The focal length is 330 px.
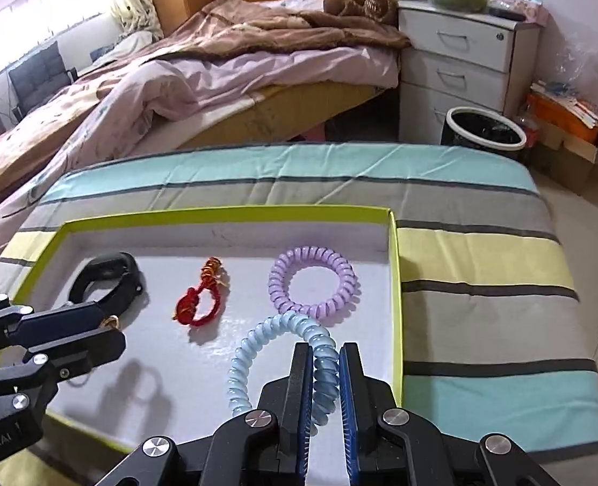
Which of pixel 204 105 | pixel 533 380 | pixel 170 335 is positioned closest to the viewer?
pixel 533 380

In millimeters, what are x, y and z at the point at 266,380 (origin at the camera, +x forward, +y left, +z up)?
(159, 17, -70)

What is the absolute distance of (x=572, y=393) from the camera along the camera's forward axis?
117 mm

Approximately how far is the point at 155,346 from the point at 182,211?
9.3 cm

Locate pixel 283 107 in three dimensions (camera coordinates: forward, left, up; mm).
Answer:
(852, 47, 371)

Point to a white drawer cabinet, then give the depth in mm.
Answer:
(465,66), 829 mm

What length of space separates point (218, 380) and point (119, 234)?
15.6 centimetres

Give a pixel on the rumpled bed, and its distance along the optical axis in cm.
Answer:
(218, 72), 77.3 cm

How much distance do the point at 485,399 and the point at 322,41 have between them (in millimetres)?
1022

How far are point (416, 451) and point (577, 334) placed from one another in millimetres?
163

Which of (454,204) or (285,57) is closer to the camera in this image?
(454,204)

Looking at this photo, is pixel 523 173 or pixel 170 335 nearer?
pixel 170 335

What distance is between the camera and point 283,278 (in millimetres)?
200

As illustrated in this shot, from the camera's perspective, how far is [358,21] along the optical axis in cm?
95.4

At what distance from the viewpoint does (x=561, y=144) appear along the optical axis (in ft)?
2.825

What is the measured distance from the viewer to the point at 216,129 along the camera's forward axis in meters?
0.751

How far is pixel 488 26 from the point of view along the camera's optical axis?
677 millimetres

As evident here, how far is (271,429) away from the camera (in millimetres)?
71

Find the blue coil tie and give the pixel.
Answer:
(272, 341)

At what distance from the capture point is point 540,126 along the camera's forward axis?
88.3 cm
